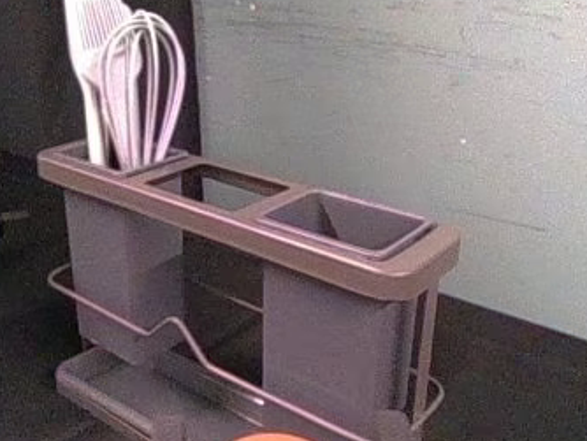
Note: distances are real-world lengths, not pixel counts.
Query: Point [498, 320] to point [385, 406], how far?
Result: Approx. 10.3 inches
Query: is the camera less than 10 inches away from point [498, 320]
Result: No
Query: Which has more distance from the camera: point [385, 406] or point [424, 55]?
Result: Point [424, 55]
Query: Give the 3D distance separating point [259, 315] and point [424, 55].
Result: Approx. 17.0 inches
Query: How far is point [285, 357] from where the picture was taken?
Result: Approx. 12.8 inches
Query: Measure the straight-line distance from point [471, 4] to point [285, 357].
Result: Approx. 23.1 inches
